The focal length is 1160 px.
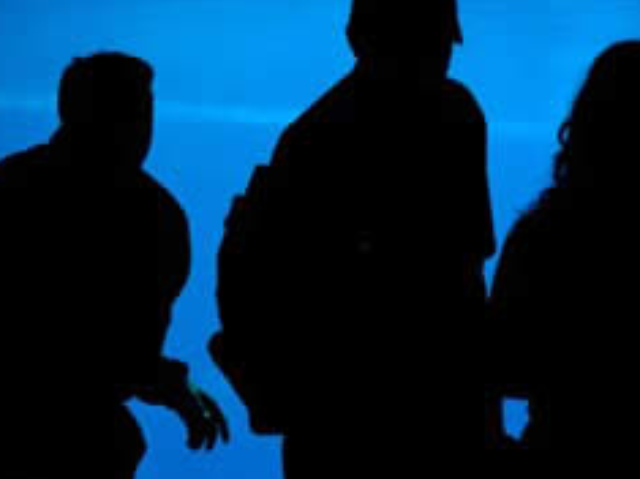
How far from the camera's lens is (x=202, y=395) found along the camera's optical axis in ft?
10.5

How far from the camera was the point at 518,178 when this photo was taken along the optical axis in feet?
266

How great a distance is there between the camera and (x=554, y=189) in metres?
2.61

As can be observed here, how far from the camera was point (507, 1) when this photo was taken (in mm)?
27625

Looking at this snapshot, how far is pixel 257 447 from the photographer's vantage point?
225ft

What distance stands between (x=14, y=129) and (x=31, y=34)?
1010 inches

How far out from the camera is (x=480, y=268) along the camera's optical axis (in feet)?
9.14

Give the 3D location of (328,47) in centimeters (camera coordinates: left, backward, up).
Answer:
(-30, -4776, 790)

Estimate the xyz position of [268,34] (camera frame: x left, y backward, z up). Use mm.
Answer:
(1824, -40332, 7189)

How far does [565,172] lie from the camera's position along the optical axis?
2.63 metres

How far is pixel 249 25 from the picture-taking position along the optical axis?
37141 millimetres

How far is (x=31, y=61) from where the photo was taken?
171 ft

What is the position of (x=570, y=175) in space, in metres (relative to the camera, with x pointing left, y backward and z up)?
(-0.54, -2.59, 0.14)
